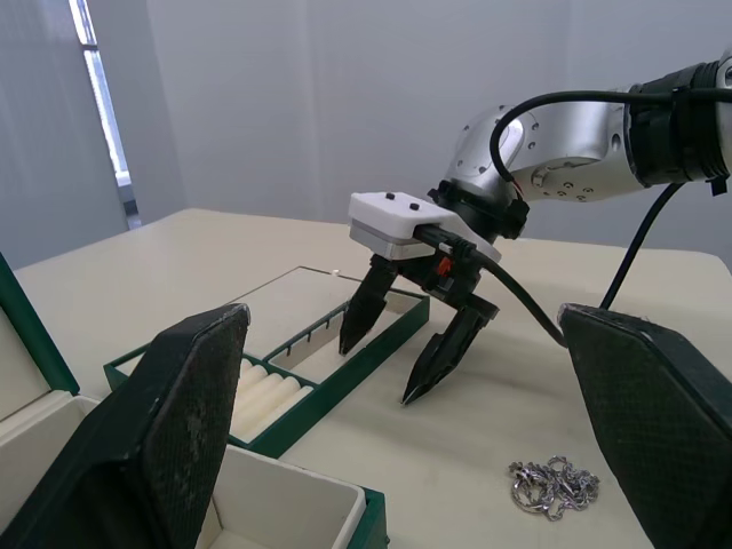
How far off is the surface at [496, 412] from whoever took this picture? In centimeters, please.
about 27.7 cm
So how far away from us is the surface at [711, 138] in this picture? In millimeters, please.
about 222 mm
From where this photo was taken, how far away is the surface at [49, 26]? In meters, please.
about 1.024 m
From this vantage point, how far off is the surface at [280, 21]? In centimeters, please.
about 85.2 cm
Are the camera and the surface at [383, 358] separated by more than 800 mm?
no
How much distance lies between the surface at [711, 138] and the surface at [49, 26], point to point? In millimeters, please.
about 1310 mm
